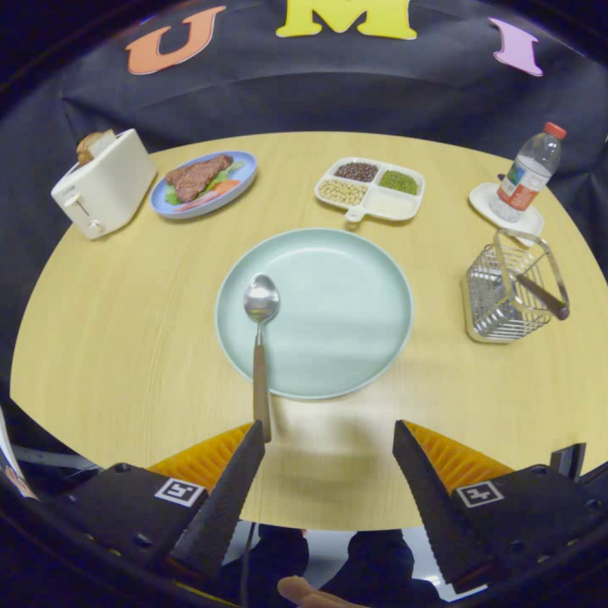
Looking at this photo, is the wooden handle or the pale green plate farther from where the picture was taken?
the pale green plate
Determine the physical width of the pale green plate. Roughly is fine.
205 millimetres
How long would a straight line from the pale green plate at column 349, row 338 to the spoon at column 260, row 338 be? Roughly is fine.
87 millimetres
